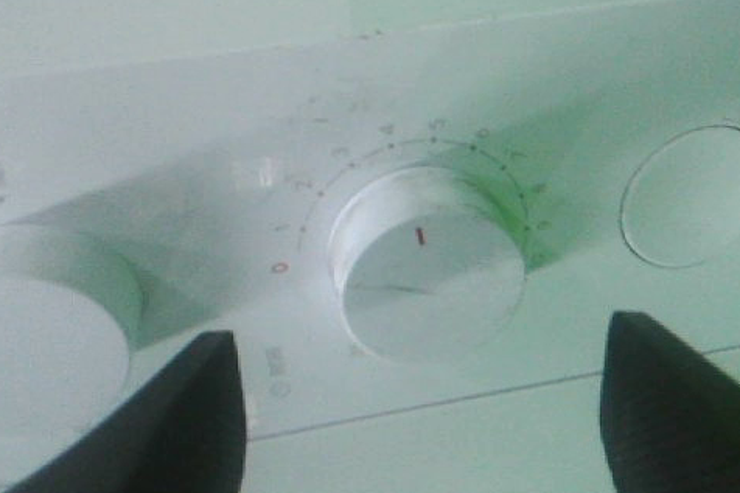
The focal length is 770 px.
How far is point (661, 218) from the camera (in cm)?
16.9
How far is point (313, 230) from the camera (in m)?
0.153
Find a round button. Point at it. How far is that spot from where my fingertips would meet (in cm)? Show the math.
Where the fingertips would meet: at (403, 377), depth ≈ 12.0 cm
Round button: at (17, 349), depth ≈ 13.5 cm
Forward = object depth - fingertip depth = 13.5 - 12.0 = 1.5 cm
Right of the fingertips ≈ -6.6 cm
Down from the fingertips ≈ -0.1 cm
Total distance = √(forward² + right² + down²) = √(1.5² + (-6.6)² + (-0.1)²) = 6.8 cm
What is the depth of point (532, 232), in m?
0.163
